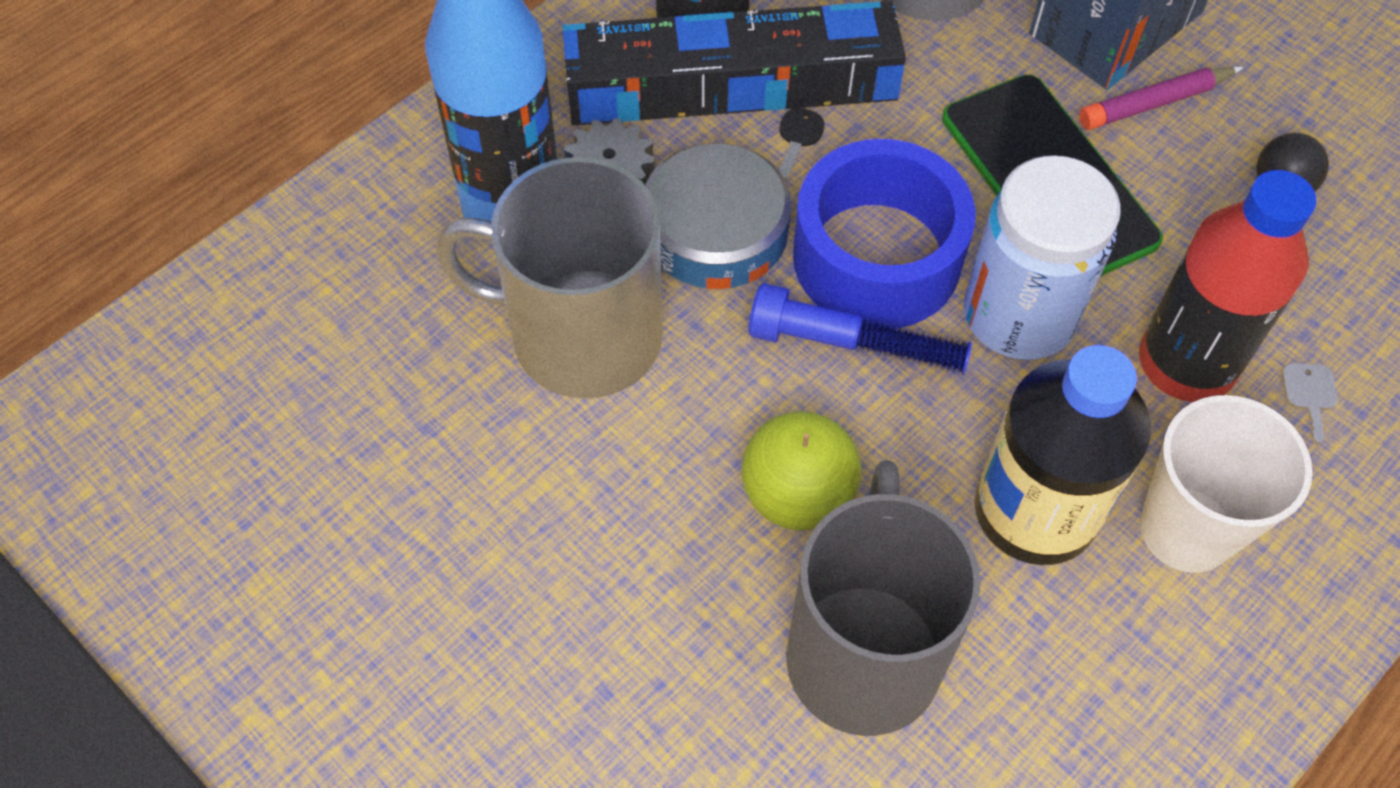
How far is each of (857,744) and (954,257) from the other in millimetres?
266

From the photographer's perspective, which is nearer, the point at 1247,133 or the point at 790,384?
the point at 790,384

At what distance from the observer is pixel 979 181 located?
887 millimetres

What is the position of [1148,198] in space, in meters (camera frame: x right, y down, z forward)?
(0.268, -0.117, 0.881)

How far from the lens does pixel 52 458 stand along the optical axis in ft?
2.598

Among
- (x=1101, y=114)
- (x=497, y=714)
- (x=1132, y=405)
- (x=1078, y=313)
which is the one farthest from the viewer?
(x=1101, y=114)

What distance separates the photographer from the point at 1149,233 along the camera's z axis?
859 millimetres

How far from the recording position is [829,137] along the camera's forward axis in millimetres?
902

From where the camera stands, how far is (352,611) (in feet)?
2.462

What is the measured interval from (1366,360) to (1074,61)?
10.07 inches

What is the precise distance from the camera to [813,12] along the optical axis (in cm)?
89.8

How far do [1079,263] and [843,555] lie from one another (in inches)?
7.59

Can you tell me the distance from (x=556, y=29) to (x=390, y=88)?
1.156 m

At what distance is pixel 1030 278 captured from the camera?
75.4cm

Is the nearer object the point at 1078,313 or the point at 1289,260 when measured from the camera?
the point at 1289,260

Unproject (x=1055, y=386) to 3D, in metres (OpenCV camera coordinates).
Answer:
(0.164, -0.003, 0.679)

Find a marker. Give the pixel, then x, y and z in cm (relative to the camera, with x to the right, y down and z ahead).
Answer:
(1153, 96), at (27.8, -18.2, 90.3)

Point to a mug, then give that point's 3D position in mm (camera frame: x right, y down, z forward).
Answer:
[573, 249], at (-71, -81, 828)

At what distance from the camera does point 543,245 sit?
81.2cm
